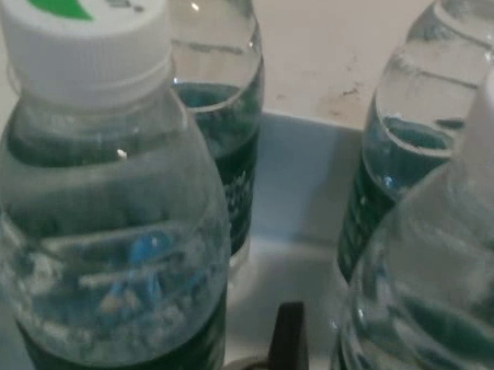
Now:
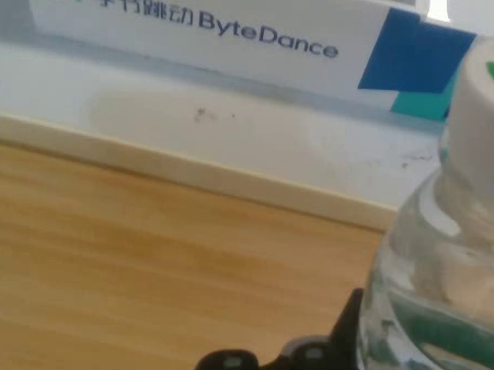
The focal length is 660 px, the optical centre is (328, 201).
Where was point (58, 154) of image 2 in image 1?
out of view
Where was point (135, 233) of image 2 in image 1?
out of view
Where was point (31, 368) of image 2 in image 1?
out of view
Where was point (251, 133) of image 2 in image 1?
out of view
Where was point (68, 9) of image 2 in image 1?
out of view
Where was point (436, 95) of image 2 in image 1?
out of view
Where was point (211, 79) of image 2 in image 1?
out of view
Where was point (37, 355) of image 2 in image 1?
out of view
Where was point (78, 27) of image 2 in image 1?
out of view
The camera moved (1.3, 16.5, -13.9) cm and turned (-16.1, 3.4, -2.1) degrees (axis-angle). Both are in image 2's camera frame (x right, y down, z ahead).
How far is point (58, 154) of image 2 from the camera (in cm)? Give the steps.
Same point in image 1: out of view, so can't triangulate
Estimated depth ≈ 32.9 cm
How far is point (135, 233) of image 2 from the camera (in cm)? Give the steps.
Same point in image 1: out of view, so can't triangulate
Estimated depth ≈ 32.0 cm
